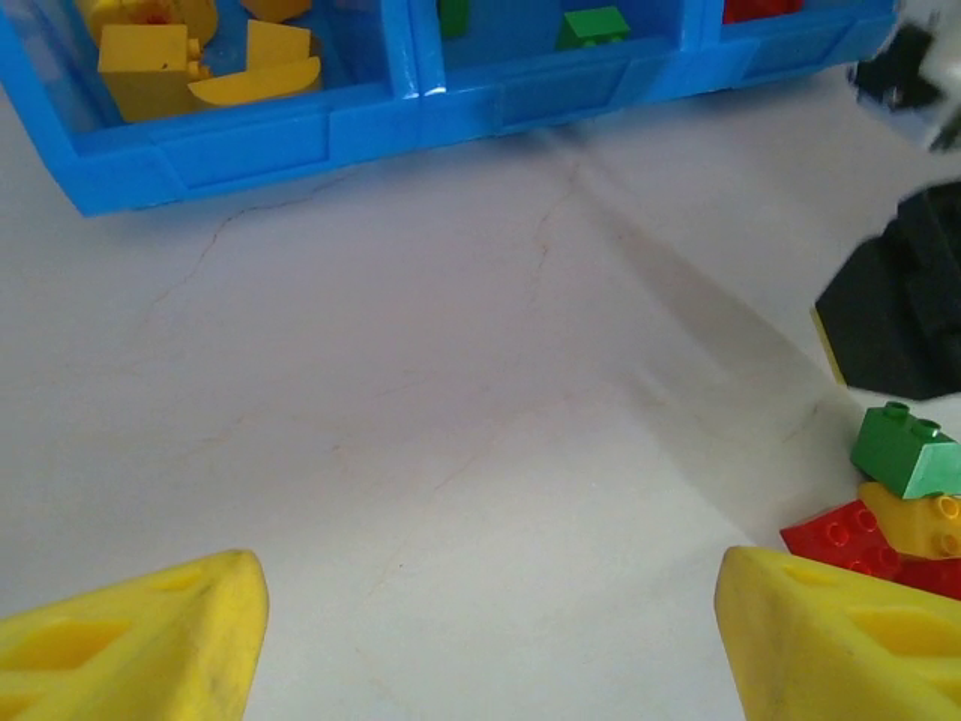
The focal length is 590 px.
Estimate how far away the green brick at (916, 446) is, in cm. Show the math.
True span ~ 3.4 cm
Edge pixels: (890, 489), (932, 422)
Span in the image = sqrt((932 - 890)**2 + (489 - 422)**2) = 79 px
Depth = focal length * true span / span in the image = 590 * 3.4 / 79 = 25.4 cm
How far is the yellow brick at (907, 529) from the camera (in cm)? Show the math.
True span ~ 2.3 cm
Edge pixels: (904, 552), (913, 501)
Span in the image = sqrt((913 - 904)**2 + (552 - 501)**2) = 52 px
Depth = focal length * true span / span in the image = 590 * 2.3 / 52 = 26.1 cm
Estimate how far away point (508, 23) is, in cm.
36.8
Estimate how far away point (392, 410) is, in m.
0.256
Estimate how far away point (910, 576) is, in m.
0.243
